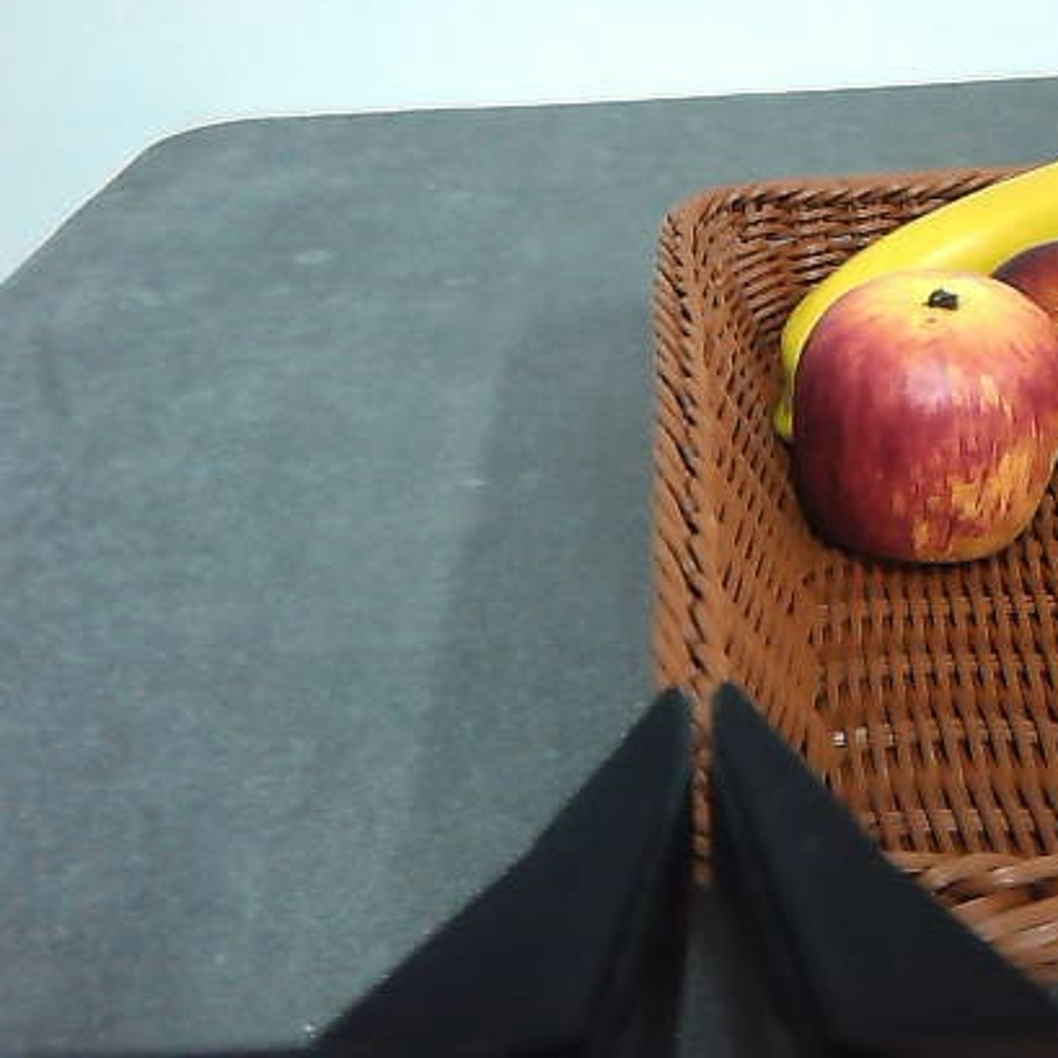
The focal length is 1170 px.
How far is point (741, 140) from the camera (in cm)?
63.9
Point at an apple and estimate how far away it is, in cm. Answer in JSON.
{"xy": [932, 373], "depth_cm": 27.6}
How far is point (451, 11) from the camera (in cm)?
66.4
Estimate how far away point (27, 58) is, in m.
0.664
